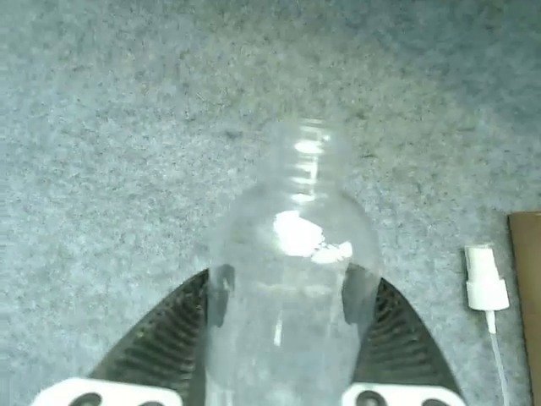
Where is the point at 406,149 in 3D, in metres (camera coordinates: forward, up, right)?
(0.259, 0.037, 0.085)

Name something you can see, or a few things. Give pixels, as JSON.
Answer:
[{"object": "clear bottle", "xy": [292, 255]}, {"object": "cardboard box", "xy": [529, 287]}]

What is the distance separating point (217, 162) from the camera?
265mm

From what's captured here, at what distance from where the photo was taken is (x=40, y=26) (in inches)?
10.70

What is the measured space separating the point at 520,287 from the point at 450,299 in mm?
44

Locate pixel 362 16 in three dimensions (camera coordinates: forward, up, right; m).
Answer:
(0.260, 0.127, 0.056)

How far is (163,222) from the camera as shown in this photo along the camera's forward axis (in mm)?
266

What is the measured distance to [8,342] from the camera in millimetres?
272

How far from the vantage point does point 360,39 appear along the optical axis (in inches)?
10.25

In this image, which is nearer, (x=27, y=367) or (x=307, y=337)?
(x=307, y=337)

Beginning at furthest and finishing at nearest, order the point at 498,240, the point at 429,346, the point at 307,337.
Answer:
the point at 498,240
the point at 307,337
the point at 429,346

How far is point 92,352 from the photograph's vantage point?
10.59 inches

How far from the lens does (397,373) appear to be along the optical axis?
84 millimetres

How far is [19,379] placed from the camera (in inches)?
10.69

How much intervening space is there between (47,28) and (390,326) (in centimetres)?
30.4

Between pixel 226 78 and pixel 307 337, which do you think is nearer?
pixel 307 337

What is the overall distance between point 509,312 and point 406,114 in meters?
0.149

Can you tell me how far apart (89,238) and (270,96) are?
162 millimetres
